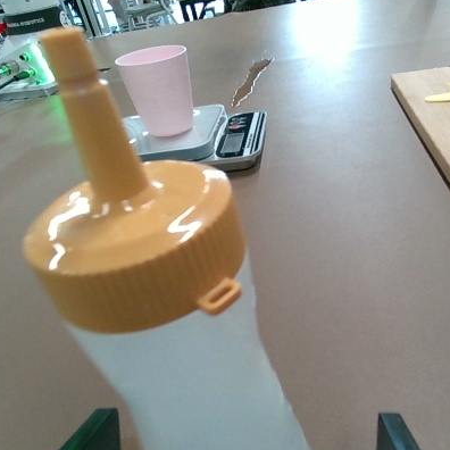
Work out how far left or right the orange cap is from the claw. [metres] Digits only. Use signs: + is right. -0.019
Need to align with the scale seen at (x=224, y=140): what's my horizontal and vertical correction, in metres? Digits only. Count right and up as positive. (-0.053, +0.160)
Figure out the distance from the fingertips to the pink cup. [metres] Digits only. 0.402
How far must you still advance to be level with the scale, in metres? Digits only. 0.377
